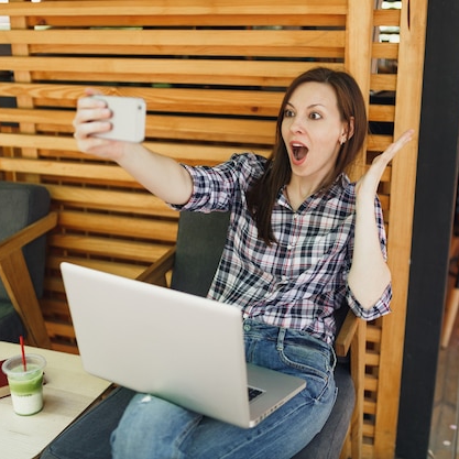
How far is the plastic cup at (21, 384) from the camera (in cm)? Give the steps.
Opposite edges: (27, 353), (27, 416)
Physical size: about 15.3 cm
Apparent size = 416 - 353 = 63 px
Focal length: about 700 px
Distance from the camera = focal length * physical size / apparent size = 700 * 15.3 / 63 = 170.0 cm
